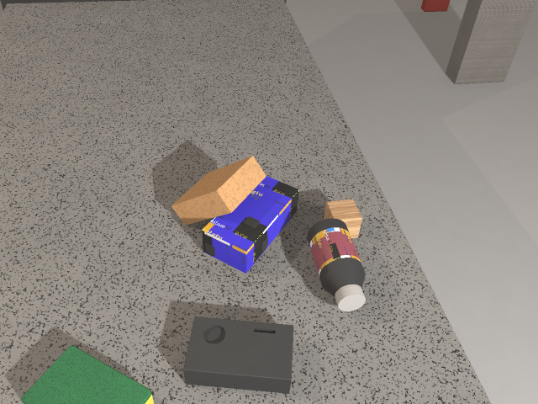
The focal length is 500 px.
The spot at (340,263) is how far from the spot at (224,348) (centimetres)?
15.2
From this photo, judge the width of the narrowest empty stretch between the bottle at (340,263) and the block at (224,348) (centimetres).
5.5
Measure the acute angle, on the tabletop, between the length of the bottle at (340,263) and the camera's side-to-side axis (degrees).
80
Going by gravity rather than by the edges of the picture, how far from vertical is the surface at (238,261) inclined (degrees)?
0
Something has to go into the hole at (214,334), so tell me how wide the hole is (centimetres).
2.2
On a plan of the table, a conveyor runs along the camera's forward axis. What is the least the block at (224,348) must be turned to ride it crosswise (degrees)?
4
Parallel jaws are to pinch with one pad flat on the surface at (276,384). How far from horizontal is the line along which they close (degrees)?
0
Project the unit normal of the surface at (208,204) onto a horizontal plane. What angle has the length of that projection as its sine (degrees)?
90
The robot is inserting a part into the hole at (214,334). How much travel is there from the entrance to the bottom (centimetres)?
0.4
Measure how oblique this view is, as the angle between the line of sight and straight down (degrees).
47
